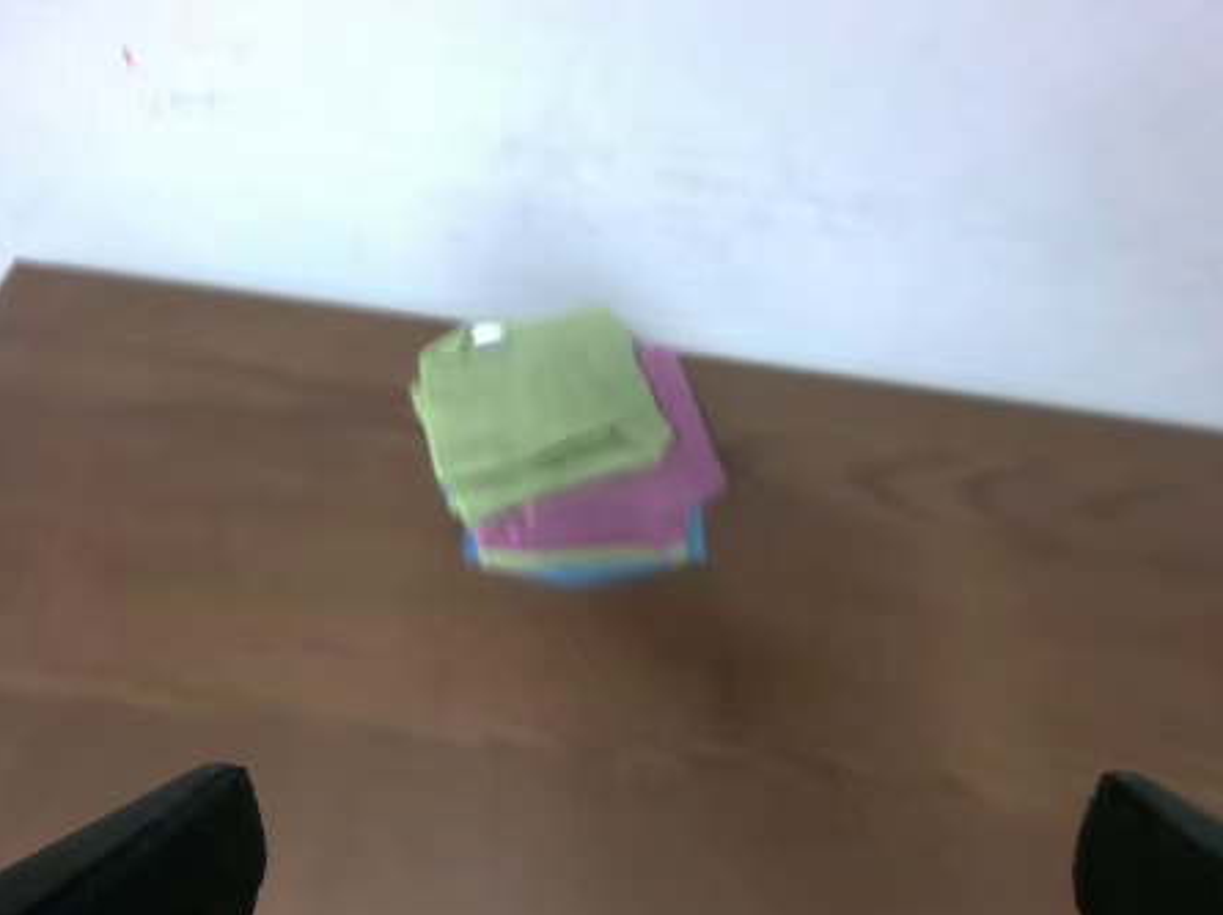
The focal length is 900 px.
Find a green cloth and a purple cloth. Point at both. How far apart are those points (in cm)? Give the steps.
Green cloth: pixel (534, 402), depth ~ 57.2 cm
Purple cloth: pixel (627, 509), depth ~ 58.6 cm
Offset in the image plane ~ 9.1 cm
Depth offset = 58.6 - 57.2 = 1.4 cm
Distance = sqrt(offset in the image plane**2 + depth offset**2) = sqrt(9.1**2 + 1.4**2) = 9.2 cm
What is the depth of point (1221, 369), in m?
0.774
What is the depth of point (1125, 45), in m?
0.559
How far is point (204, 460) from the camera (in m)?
0.668
